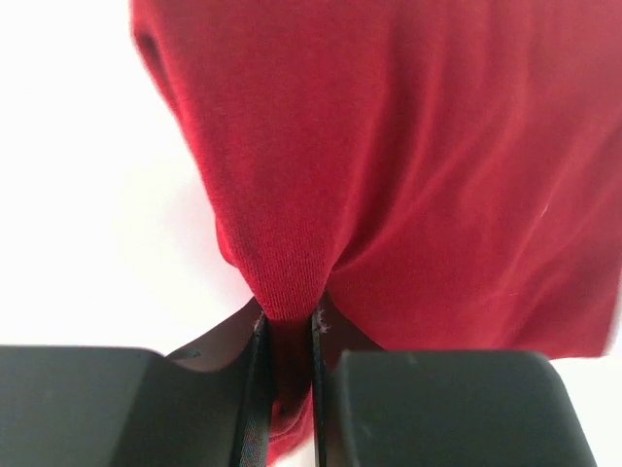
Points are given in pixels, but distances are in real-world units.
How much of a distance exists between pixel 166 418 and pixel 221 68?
101 mm

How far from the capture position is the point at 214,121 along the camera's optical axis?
108 mm

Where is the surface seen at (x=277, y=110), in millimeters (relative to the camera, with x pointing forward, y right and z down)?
(117, -10, -39)

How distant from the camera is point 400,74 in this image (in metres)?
0.14

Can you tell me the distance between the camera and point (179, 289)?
320mm

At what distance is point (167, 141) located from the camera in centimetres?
31.4

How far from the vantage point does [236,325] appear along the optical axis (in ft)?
0.30

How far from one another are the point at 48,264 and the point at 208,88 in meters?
0.22

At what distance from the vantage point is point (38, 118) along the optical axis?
0.25 m

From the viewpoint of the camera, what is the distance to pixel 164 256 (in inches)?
12.25

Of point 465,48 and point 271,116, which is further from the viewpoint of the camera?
point 465,48

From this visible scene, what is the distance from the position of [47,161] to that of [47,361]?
0.906 feet

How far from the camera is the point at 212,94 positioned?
108 millimetres

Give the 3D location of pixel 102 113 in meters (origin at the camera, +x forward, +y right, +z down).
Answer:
(0.278, -0.153, -0.091)

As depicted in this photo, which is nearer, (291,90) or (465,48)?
(291,90)

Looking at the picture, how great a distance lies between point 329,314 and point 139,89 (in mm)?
276

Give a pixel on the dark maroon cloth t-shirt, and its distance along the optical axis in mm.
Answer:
[408,175], 149 mm

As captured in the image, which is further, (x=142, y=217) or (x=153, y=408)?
(x=142, y=217)
